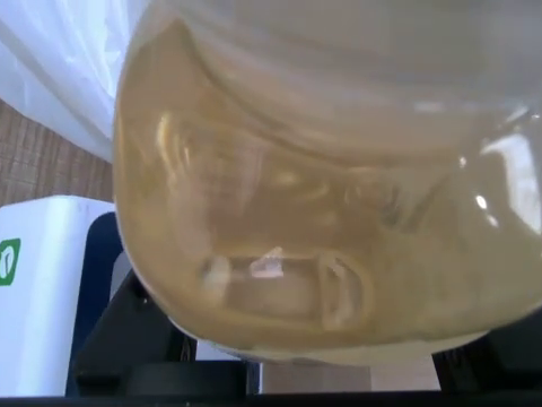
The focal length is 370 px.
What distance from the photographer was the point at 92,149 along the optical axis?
0.201m

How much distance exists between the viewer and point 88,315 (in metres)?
0.138

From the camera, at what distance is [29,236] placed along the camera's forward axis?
143 mm

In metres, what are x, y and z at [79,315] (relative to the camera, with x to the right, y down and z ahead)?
(-0.071, 0.042, 0.136)

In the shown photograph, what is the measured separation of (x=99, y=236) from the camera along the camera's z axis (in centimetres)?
14.6

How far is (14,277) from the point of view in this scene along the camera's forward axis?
0.142 metres

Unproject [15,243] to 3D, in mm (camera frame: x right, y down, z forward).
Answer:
(-103, 16, 148)

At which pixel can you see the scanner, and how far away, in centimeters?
(27, 295), 13.5 centimeters

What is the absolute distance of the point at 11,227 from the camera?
0.152m

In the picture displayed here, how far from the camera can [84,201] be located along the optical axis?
145mm

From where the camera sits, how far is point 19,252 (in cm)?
14.4

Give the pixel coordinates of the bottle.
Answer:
[361, 204]

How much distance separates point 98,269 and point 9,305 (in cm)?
3.5
